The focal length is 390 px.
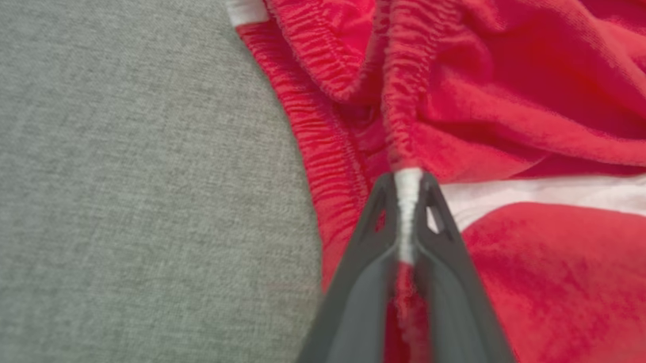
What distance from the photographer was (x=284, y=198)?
118 millimetres

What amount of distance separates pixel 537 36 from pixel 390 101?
6.1 centimetres

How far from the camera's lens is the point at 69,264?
0.336 feet

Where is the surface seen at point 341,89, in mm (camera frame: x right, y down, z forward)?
(6, -31, 133)

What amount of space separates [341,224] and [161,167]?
0.052m

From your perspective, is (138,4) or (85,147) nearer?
(85,147)

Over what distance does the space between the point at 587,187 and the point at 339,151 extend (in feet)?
0.322

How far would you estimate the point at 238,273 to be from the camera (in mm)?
106

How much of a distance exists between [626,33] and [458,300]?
164mm

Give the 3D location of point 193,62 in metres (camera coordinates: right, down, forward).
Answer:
(-0.043, -0.040, 0.139)

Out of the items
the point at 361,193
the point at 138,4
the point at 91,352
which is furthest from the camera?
the point at 138,4

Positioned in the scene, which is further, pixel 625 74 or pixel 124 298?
pixel 625 74

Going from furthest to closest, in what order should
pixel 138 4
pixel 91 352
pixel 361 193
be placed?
1. pixel 138 4
2. pixel 361 193
3. pixel 91 352

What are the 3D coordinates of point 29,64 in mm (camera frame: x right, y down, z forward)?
(-86, -35, 129)

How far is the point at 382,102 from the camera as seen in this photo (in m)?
0.120

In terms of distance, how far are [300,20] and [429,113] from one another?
0.180 ft

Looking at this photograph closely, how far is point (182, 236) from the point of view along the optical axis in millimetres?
109

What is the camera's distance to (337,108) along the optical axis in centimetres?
13.5

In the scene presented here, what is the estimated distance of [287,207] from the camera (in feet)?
0.381

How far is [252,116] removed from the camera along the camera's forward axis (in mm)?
131

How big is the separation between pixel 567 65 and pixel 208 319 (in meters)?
0.141

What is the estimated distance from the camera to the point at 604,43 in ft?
0.399
